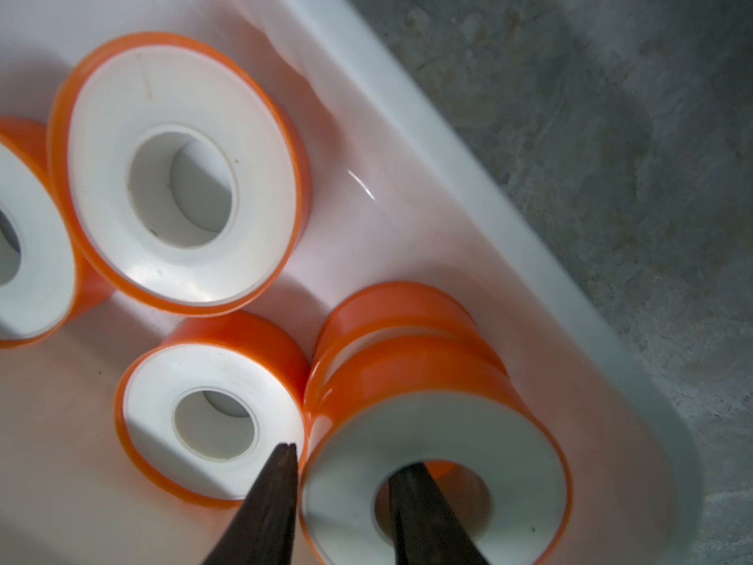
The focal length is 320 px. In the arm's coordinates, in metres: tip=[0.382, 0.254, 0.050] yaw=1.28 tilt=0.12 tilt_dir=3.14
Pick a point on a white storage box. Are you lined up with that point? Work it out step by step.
White storage box: pixel (12, 481)
Where the gripper would land: (337, 460)
Gap right in the picture ≈ -0.107 m
Gap up in the picture ≈ -0.014 m
Picture right, in the arm's axes = (cos(yaw), sin(yaw)) = (cos(1.28), sin(1.28)) = (0.287, 0.958)
Picture up, in the arm's axes = (-sin(yaw), cos(yaw)) = (-0.958, 0.287)
Move = gap right * picture right + gap up * picture up = -0.107 * (0.287, 0.958) + (-0.014) * (-0.958, 0.287) = (-0.017, -0.107) m
Goal = tip + move = (0.382, 0.254) + (-0.017, -0.107) = (0.365, 0.147) m
Length of the move = sqrt((-0.017)^2 + (-0.107)^2) = 0.108 m
Lined up (within 0.02 m)? 0.108 >= 0.02, so no
